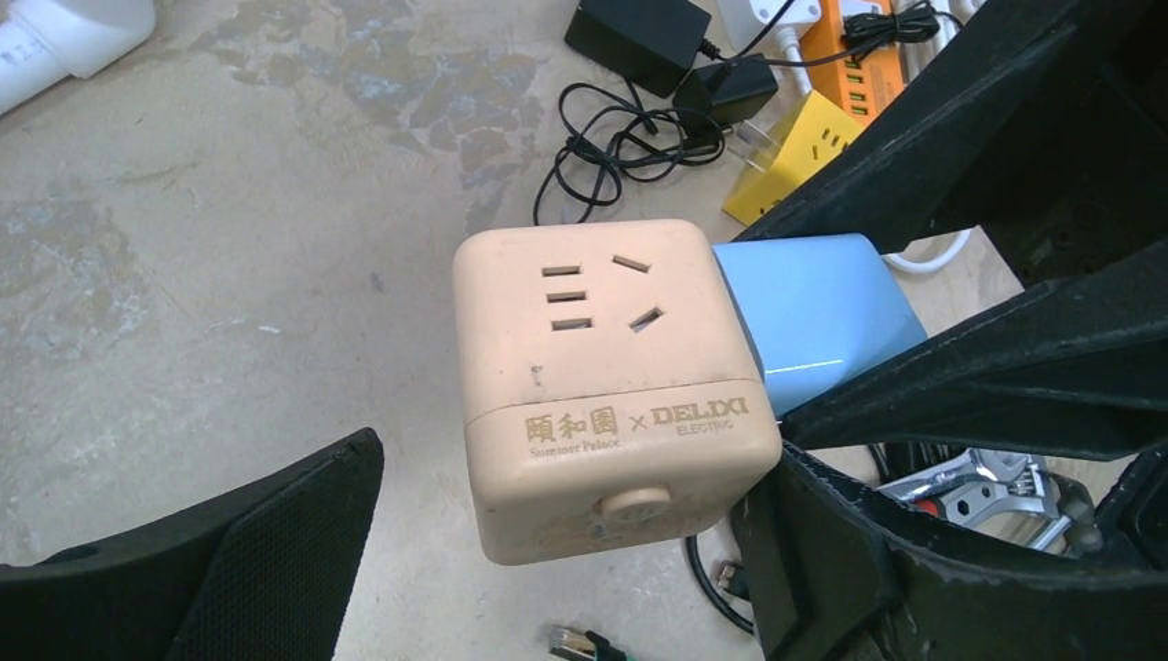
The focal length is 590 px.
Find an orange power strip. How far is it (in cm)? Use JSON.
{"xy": [861, 86], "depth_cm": 35.9}
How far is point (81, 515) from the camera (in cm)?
24.3
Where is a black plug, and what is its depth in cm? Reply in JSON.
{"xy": [727, 90], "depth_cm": 32.9}
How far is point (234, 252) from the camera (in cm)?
27.8
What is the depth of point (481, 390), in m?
0.099
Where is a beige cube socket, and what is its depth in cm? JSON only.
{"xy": [621, 430], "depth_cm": 9.7}
